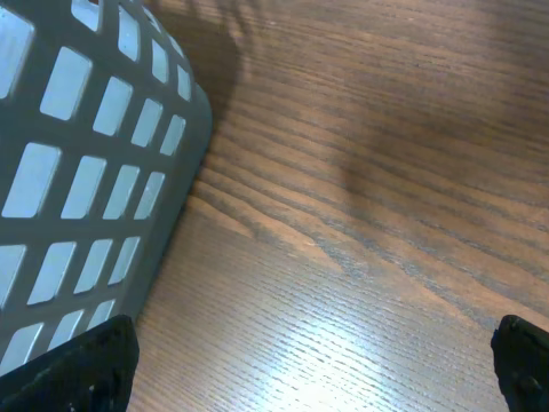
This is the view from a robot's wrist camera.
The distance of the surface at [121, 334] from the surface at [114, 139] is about 3.3 inches.
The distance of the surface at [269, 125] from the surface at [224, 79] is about 1.8 inches.
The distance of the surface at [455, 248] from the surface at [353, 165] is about 2.8 inches.
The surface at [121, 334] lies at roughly 3.8 inches from the camera.
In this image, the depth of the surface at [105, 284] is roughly 7.3 inches.
